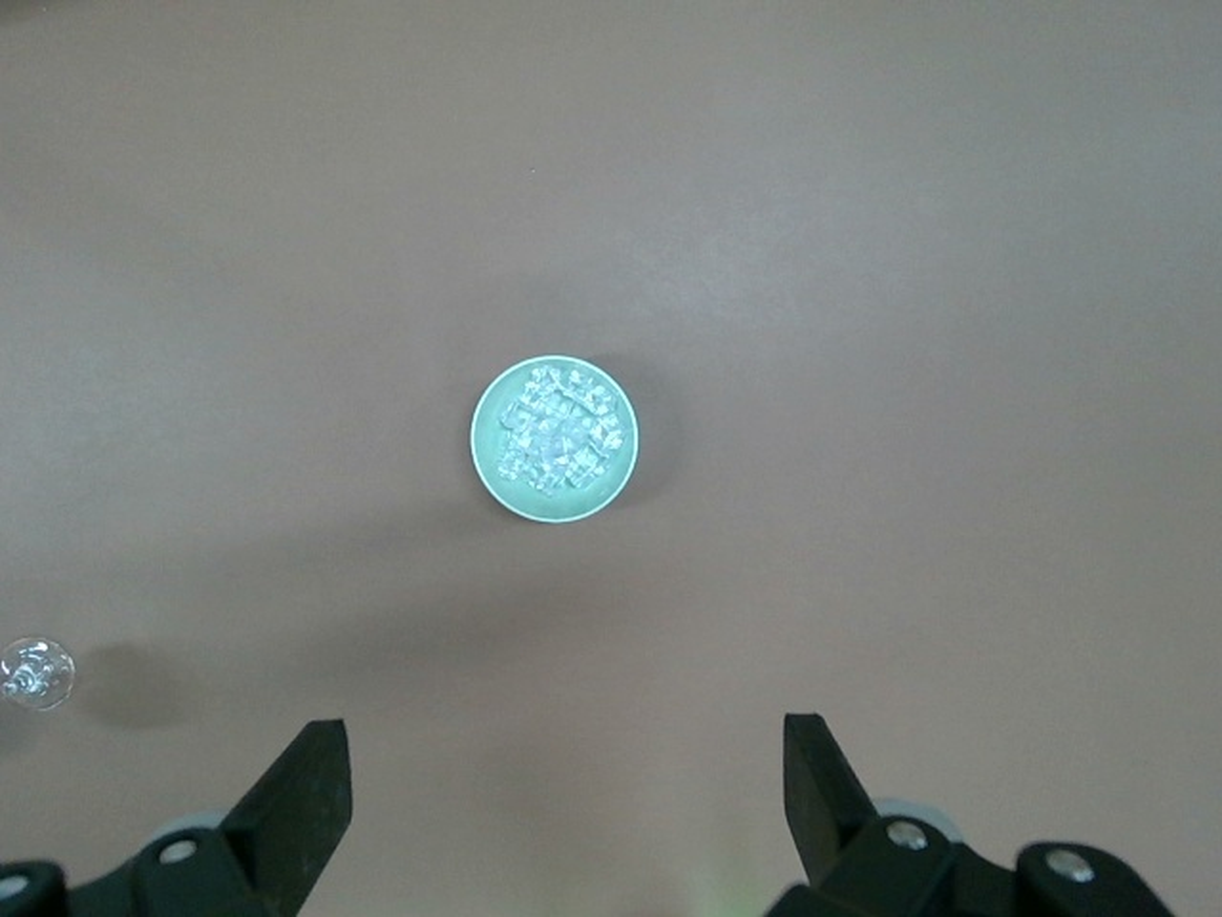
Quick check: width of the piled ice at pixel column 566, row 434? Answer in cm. Somewhere near 9.6 cm.
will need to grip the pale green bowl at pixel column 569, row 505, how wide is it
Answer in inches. Something like 5.3 in.
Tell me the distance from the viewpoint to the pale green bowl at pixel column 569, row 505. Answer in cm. Maybe 61.8 cm.
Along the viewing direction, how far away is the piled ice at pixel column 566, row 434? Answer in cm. That's 61.9 cm.
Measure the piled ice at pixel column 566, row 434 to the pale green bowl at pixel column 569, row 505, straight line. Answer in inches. About 2.3 in apart.
